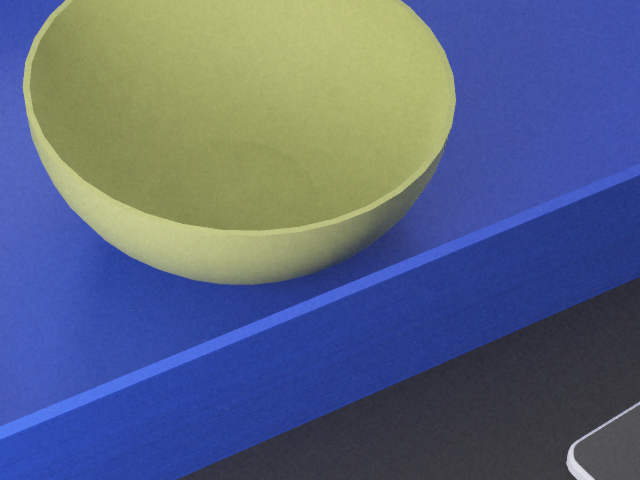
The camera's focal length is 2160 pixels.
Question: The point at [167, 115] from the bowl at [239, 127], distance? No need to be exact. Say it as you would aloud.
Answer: Four centimetres

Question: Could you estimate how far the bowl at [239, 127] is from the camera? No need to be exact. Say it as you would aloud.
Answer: One hundred seven centimetres

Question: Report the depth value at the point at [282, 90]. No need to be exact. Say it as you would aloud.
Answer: One hundred eight centimetres

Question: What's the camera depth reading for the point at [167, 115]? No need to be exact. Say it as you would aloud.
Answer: One hundred seven centimetres

